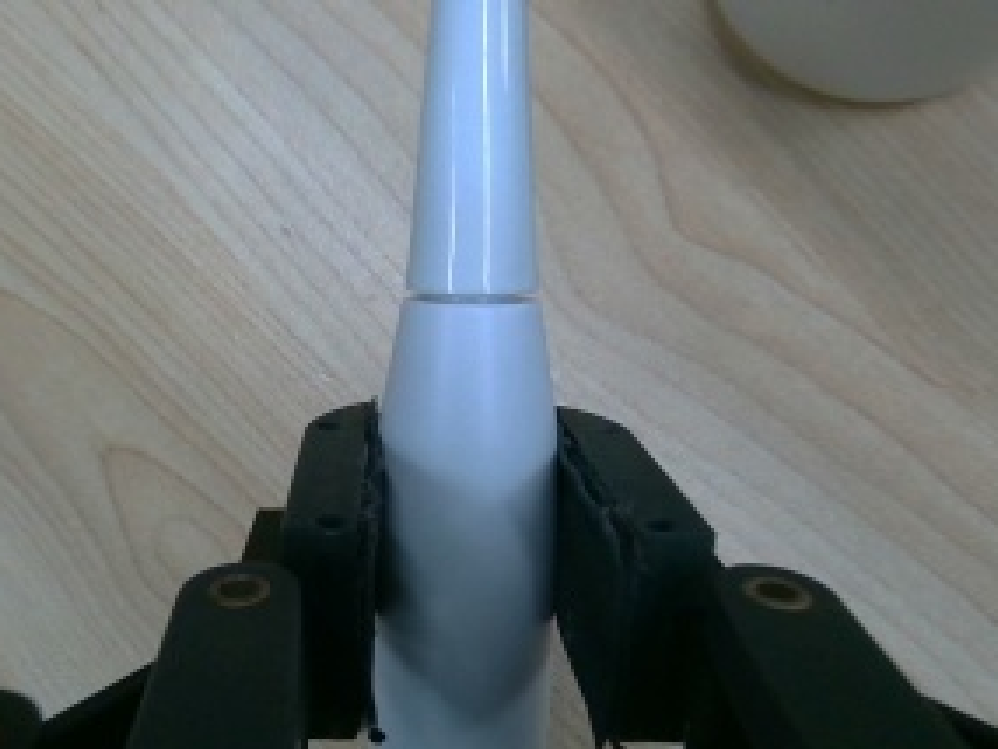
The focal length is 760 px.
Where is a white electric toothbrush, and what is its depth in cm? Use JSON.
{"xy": [470, 404], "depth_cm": 8.8}
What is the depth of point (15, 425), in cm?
16.1
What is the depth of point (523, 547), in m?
0.092
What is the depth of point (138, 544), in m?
0.157
